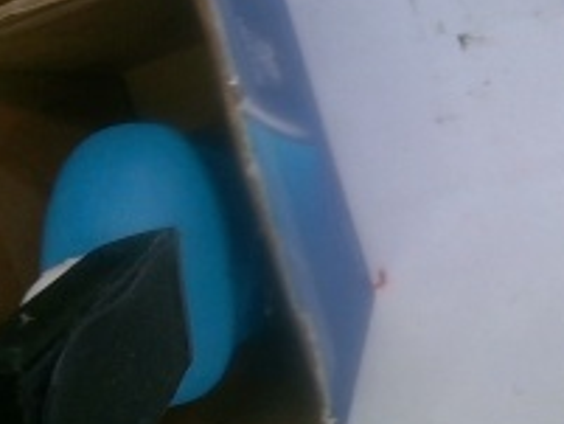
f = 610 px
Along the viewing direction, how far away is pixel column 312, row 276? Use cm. Approximately 19.9 centimeters.
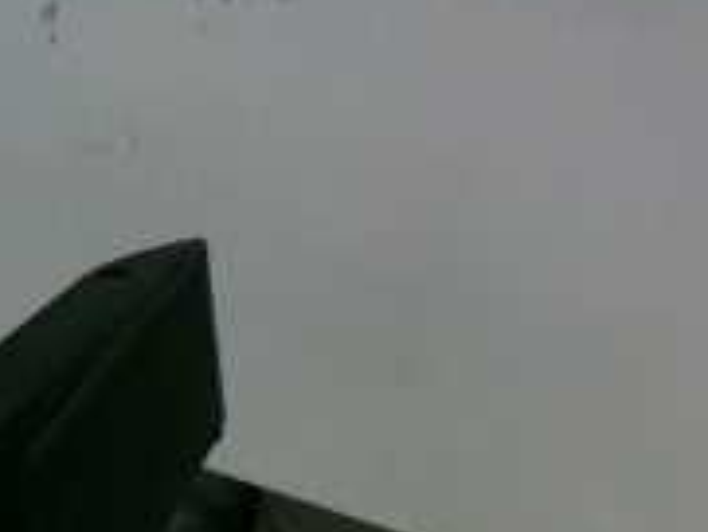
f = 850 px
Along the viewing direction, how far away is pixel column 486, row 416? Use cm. Approximately 31.0 centimeters.
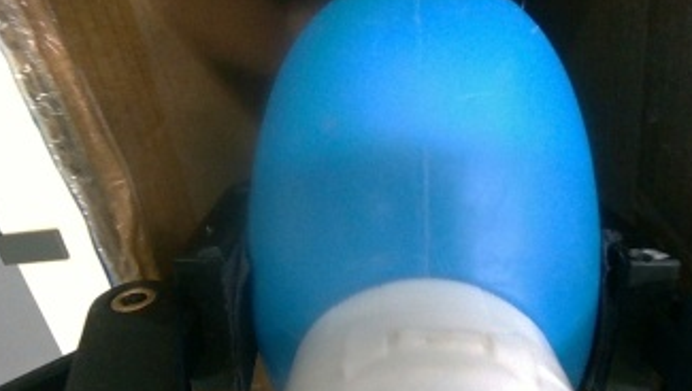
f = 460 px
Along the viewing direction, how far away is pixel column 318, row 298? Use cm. Approximately 7.0 centimeters.
